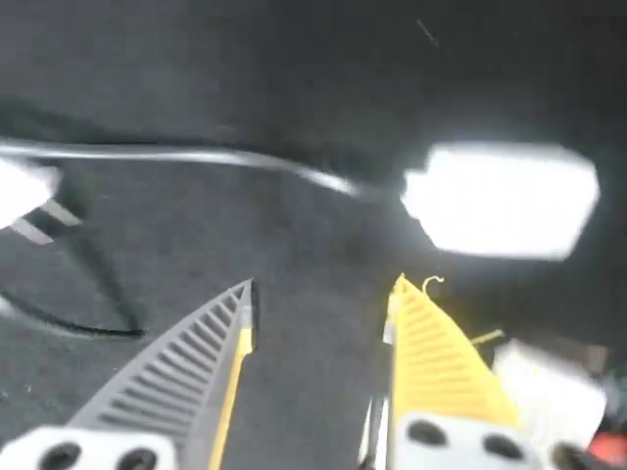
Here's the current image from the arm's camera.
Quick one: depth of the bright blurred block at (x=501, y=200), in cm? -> 16 cm, roughly.
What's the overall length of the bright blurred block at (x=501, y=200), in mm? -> Maybe 73 mm.
